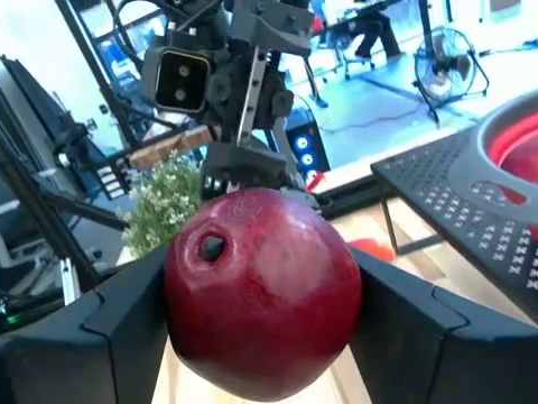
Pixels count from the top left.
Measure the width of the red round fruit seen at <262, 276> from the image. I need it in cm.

4.3

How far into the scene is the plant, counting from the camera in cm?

48.2

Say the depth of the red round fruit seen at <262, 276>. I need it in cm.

7.3

